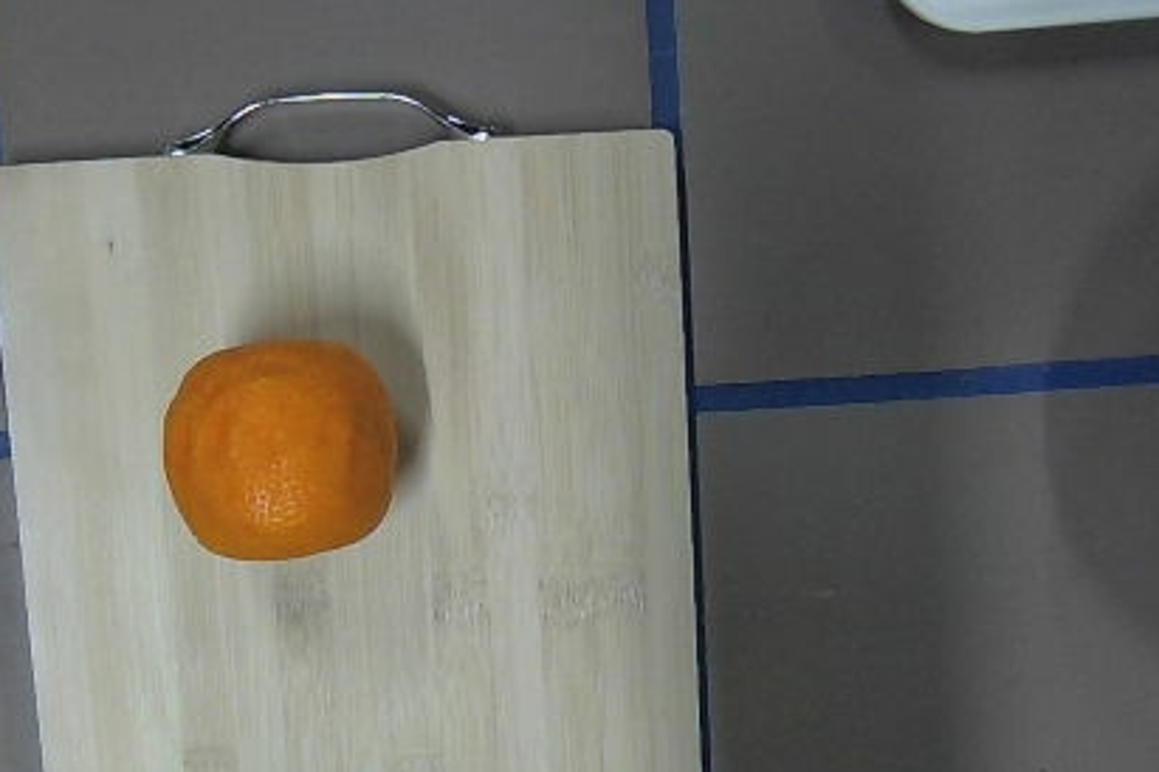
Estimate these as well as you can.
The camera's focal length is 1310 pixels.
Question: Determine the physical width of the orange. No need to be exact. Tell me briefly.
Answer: Edge to edge, the orange spans 0.07 metres.

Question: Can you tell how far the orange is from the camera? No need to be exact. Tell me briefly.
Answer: Along the camera's viewing axis, the orange is 0.39 metres out.

